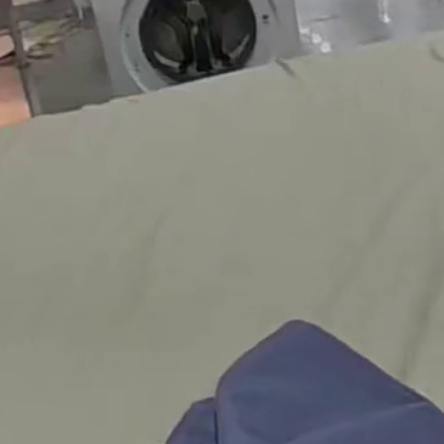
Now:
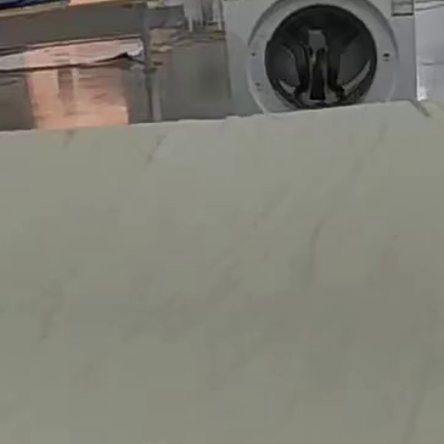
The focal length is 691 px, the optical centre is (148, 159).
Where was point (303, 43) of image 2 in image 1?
[181, 15]
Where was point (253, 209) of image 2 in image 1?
[89, 212]
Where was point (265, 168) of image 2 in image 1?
[110, 161]
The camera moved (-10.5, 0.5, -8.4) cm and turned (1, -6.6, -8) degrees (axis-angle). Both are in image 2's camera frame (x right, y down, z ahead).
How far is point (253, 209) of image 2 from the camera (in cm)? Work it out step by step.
Same point in image 1: (89, 212)
Lens distortion: small
With the camera's turn undone = (89, 212) rotated by (-1, 6.6, 8) degrees = (161, 221)
Disparity in x = 161 - 253 = -92 px
Pixels from centre = 161 - 148 = 13 px
Depth = (focal length · move right - pixels from centre · move ahead) / disparity = (691 · (-10.5) - 13 · (-8.4)) / (-92) = (-7255.5 - (-109.2)) / (-92) = -7146.3 / (-92) = 77.7 cm
